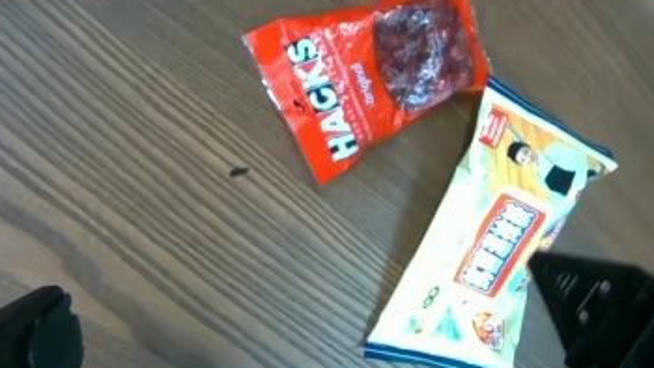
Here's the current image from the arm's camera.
**Assuming the yellow wipes pack stays put, should the red foil packet be carried down or up in the picture to reach it?**
Down.

**Which way does the yellow wipes pack need to move, left or right, to be horizontally centred in the photo?**
Left.

**Say right or left: where is the red foil packet relative to the gripper jaws in the photo?**
Left.

